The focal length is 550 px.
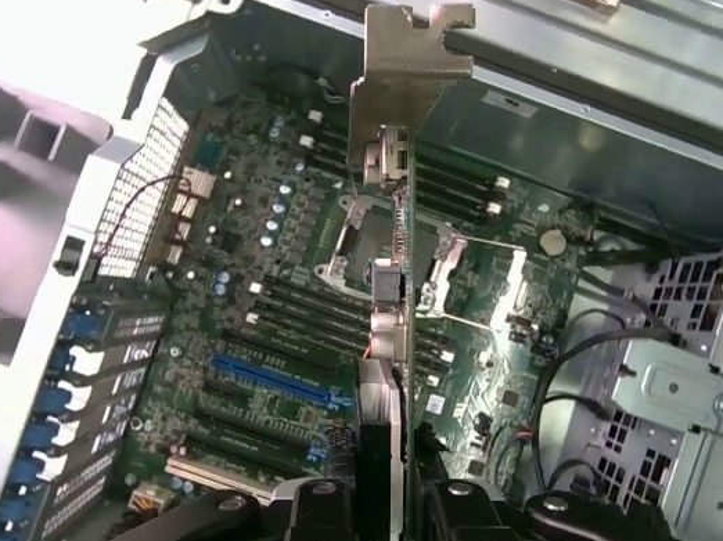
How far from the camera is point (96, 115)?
431 mm

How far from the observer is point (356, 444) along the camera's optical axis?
0.135m

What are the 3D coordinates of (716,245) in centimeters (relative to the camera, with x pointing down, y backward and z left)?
(-1.8, -40.4, -26.4)

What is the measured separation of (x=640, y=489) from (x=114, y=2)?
53.7 cm

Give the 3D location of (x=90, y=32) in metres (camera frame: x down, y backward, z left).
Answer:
(-0.192, -0.437, 0.218)

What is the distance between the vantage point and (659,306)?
41.6 cm

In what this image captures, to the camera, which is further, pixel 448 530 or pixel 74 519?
pixel 74 519

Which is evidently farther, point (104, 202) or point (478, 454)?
point (478, 454)

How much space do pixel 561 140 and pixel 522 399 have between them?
0.197m

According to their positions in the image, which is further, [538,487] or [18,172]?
[18,172]

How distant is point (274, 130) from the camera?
0.408 meters

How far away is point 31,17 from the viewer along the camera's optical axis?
1.431 feet

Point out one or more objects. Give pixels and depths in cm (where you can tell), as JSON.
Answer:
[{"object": "motherboard", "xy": [262, 289], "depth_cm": 39.5}, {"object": "gpu", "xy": [392, 359]}]

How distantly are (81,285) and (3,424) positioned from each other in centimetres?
7.4

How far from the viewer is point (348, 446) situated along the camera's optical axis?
0.447 feet

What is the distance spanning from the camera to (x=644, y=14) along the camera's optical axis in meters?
0.457

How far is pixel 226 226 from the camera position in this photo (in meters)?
0.410

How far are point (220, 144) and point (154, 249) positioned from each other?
0.308 feet
